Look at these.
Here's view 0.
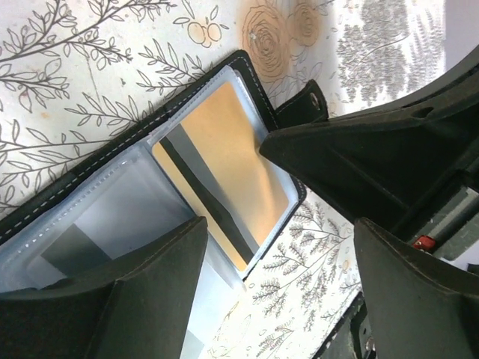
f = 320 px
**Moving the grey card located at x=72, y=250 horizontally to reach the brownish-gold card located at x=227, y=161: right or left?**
Right

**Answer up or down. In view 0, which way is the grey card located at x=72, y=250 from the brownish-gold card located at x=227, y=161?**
Down

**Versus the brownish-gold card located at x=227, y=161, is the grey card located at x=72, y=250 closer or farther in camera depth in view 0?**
Closer

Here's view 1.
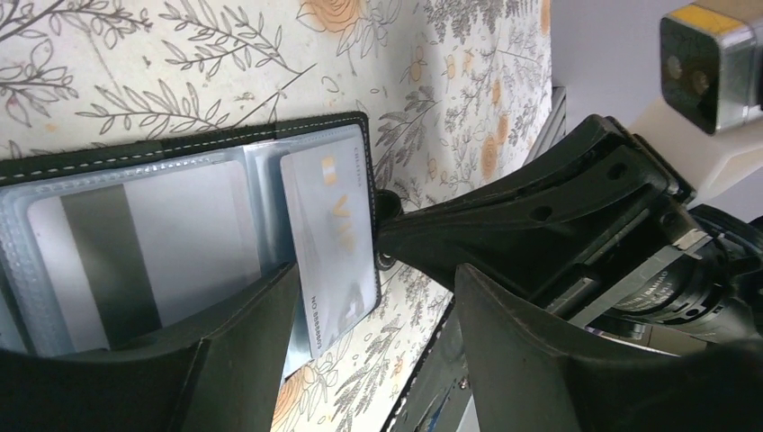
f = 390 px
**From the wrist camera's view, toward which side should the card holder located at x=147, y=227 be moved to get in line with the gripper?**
Right

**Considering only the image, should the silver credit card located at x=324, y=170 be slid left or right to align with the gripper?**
Right

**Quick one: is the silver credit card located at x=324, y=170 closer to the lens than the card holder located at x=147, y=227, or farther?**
Farther

